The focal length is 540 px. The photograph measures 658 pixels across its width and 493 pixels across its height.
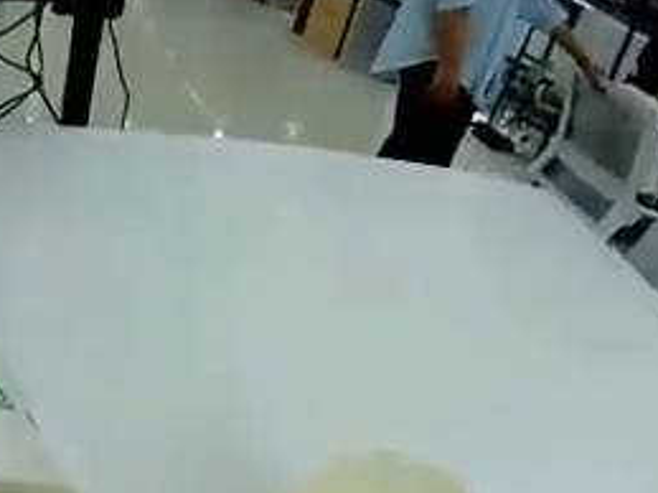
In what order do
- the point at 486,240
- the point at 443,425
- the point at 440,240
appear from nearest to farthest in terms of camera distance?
the point at 443,425 → the point at 440,240 → the point at 486,240

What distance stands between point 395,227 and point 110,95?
2582mm

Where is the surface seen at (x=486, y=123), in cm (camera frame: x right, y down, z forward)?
(150.8, -115.4, 483.4)

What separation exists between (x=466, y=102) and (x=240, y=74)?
8.239ft

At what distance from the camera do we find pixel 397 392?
13.78 inches

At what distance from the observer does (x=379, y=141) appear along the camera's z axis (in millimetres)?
3419

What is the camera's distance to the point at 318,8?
5015 mm

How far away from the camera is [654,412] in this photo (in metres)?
0.46

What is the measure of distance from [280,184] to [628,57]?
5.88 meters

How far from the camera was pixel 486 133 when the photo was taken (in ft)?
15.22

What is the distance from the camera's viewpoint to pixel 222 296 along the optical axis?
0.37m

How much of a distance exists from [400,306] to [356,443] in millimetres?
160

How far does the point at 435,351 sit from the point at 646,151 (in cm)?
161.8

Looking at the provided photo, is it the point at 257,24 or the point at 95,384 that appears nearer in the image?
the point at 95,384

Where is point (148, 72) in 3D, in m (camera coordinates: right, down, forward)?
(-1.106, -1.109, 3.111)

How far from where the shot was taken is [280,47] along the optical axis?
473.7 centimetres

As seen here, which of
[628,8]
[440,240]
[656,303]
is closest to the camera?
[440,240]

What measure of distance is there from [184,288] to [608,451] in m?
0.36

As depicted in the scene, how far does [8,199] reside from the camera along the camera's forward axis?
36.4 cm

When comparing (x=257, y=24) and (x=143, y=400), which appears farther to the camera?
(x=257, y=24)

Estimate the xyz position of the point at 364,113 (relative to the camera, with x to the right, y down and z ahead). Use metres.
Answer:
(0.275, -0.973, 3.850)

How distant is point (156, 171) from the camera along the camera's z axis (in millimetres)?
480

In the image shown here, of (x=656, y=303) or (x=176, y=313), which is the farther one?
(x=656, y=303)
